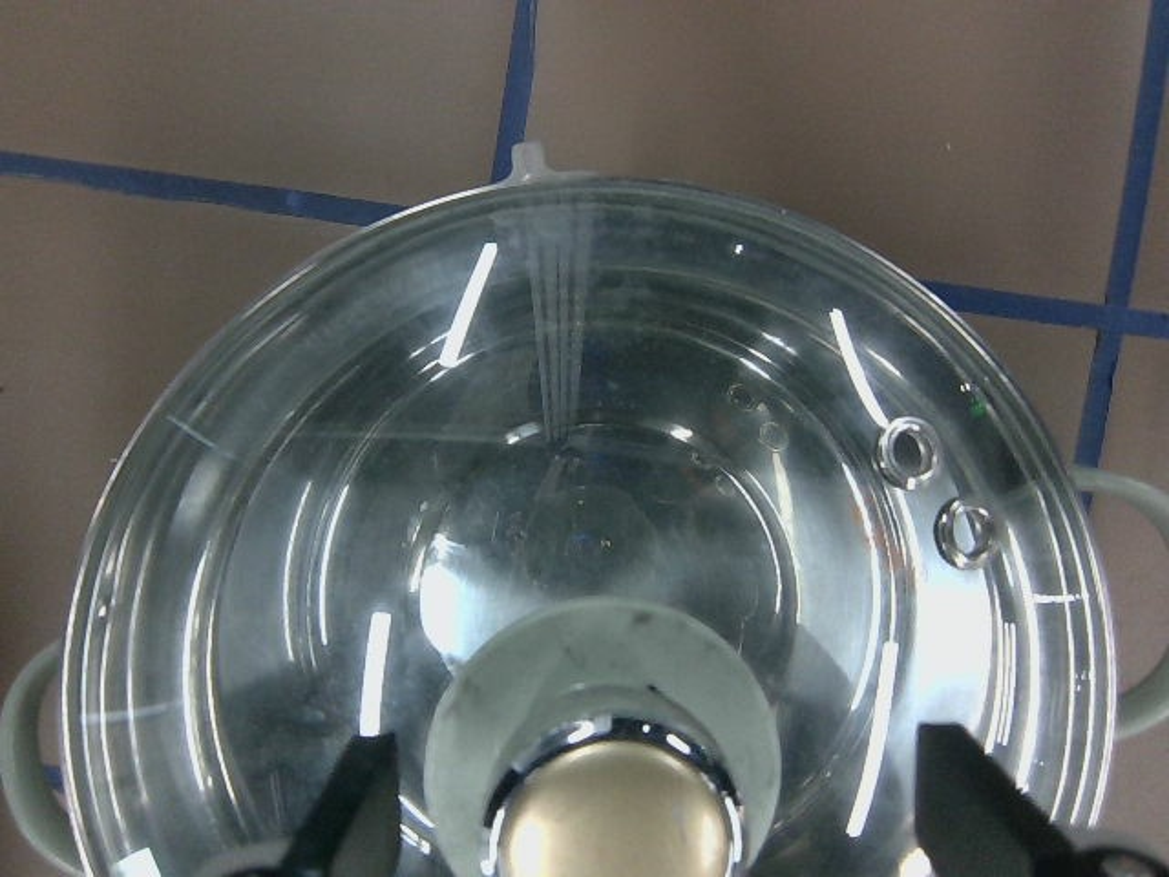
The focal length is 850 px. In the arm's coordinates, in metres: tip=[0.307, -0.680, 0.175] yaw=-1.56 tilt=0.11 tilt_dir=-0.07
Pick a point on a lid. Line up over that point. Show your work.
Lid: at (570, 309)
Where the gripper would land: (650, 744)
Offset right in the image ≈ -0.015 m
Offset up in the image ≈ 0.089 m
Image right, in the arm's axes = (cos(yaw), sin(yaw)) = (cos(-1.56), sin(-1.56)) = (0.011, -1.000)
Image up, in the arm's axes = (-sin(yaw), cos(yaw)) = (1.000, 0.011)
Move = offset right * image right + offset up * image up = -0.015 * (0.011, -1.000) + 0.089 * (1.000, 0.011) = (0.089, 0.016) m
Goal = tip + move = (0.307, -0.680) + (0.089, 0.016) = (0.396, -0.664) m
Distance to move = sqrt(0.089^2 + 0.016^2) = 0.090 m
Lined up before moving (within 0.02 m)? 0.090 >= 0.02, so no
